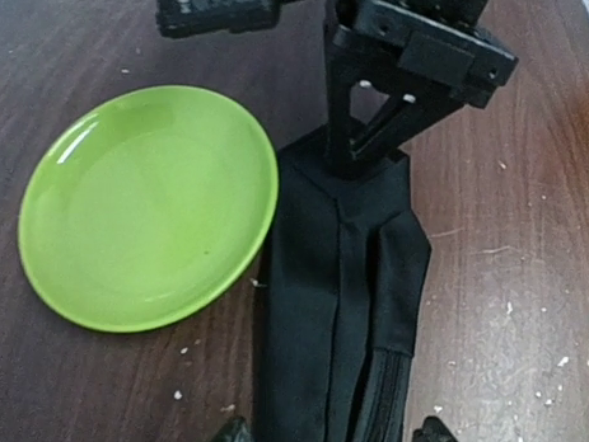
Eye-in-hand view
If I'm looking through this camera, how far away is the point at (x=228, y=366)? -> 19.0 centimeters.
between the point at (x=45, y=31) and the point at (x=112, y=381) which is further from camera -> The point at (x=45, y=31).
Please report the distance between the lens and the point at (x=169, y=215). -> 22.6 centimeters.
